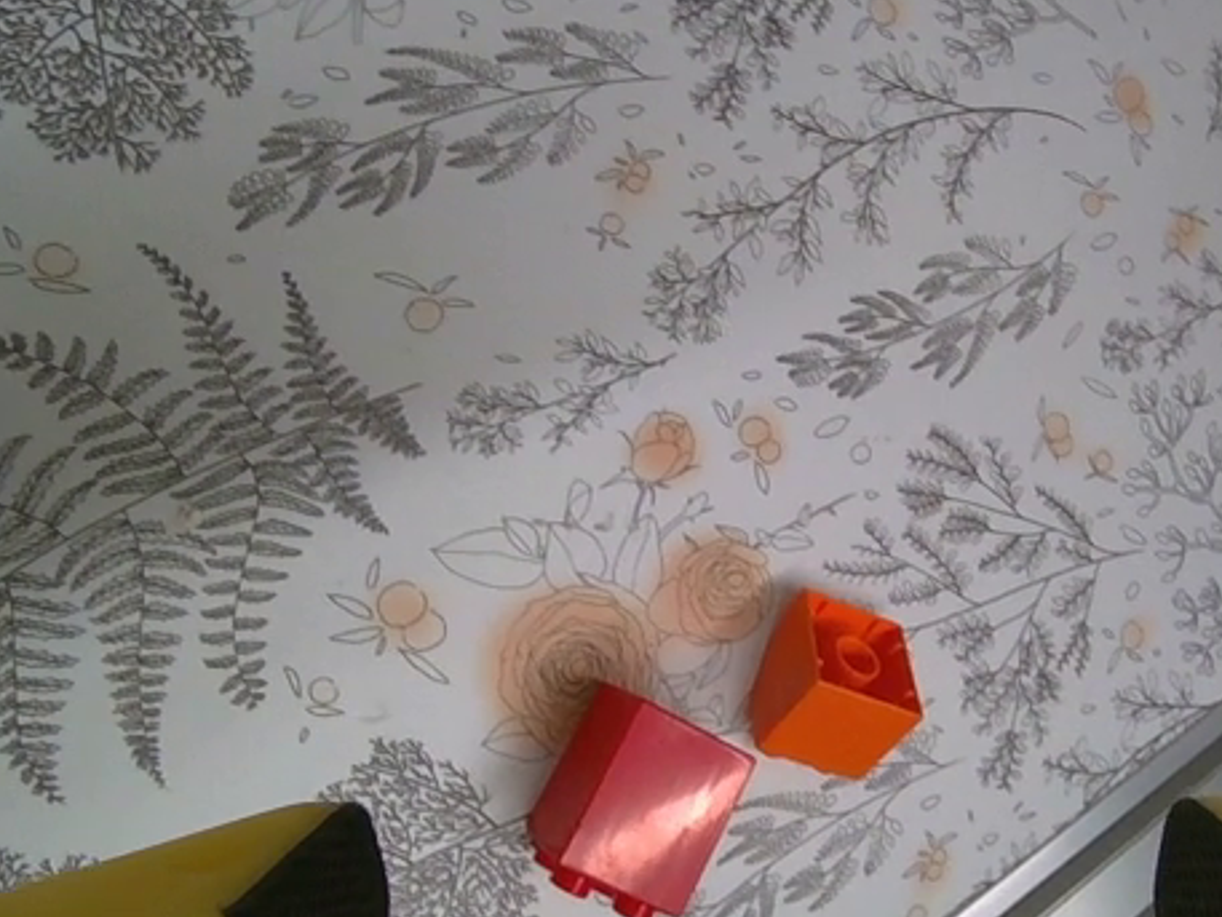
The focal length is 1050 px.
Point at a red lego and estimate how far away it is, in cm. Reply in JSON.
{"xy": [627, 819], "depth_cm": 22.1}
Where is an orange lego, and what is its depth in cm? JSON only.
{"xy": [835, 699], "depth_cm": 24.6}
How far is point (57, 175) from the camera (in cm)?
21.3
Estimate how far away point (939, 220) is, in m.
0.304
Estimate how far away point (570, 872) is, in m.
0.219
